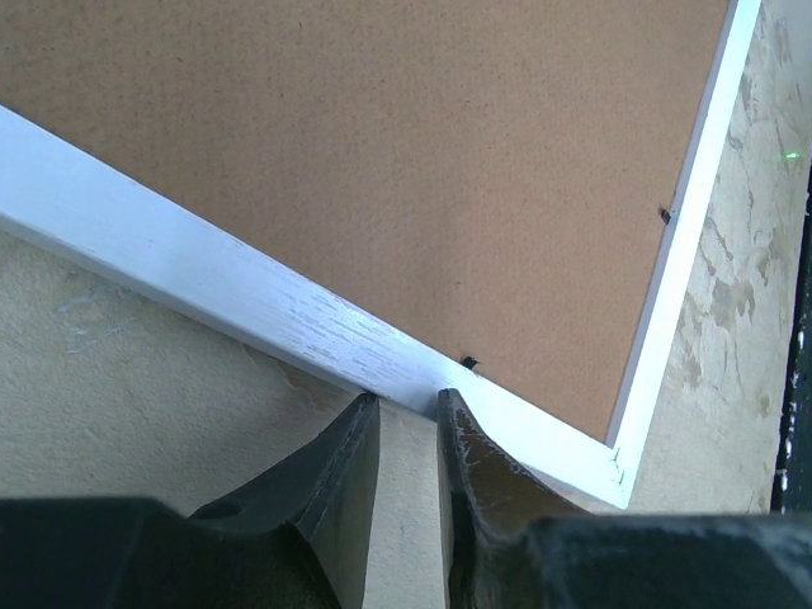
How far is the brown backing board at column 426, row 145 from the end effector fingertips? Answer in mm. No need to be exact.
~82 millimetres
